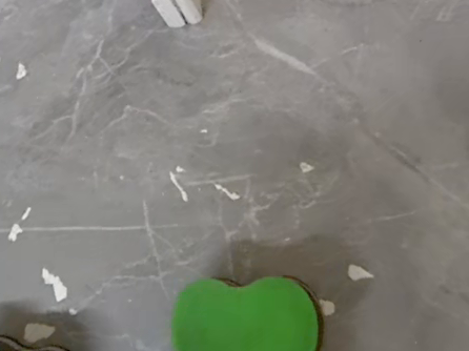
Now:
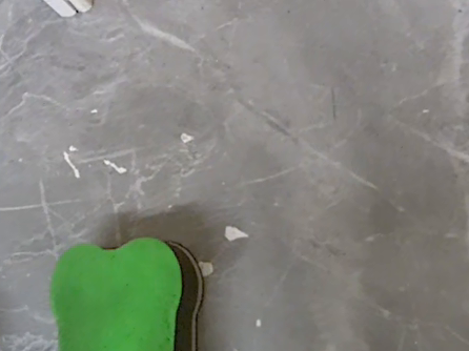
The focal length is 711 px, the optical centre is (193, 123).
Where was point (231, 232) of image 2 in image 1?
[355, 271]
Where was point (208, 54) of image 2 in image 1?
[331, 79]
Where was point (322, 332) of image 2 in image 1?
out of view
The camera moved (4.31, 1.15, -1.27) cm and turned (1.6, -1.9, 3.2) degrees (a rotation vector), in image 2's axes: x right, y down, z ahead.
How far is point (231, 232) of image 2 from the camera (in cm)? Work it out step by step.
Same point in image 1: (355, 271)
Lens distortion: small, but non-square pixels can throw off triangulation
Depth ≈ 20.9 cm
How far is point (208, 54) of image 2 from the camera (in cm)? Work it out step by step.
Same point in image 1: (331, 79)
Lens distortion: small
Corrected for the turn = (331, 79) rotated by (-1.6, 1.9, -3.2) degrees = (353, 90)
Shift in x = 353 - 208 = 145 px
Pixels from centre = 353 - 193 = 160 px
Depth = (focal length · move right - pixels from centre · move ahead) / shift = (711 · 4.31 - 160 · (-1.27)) / 145 = (3064.41 - (-203.2)) / 145 = 3267.61 / 145 = 22.5 cm
